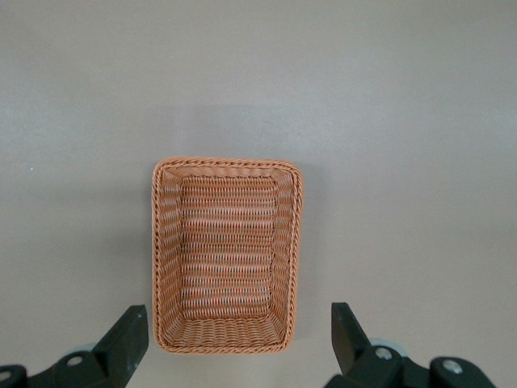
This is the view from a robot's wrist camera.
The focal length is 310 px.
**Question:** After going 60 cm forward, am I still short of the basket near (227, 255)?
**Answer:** no

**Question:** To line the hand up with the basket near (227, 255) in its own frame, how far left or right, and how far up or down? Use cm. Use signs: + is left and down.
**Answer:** [+4.7, +10.1]

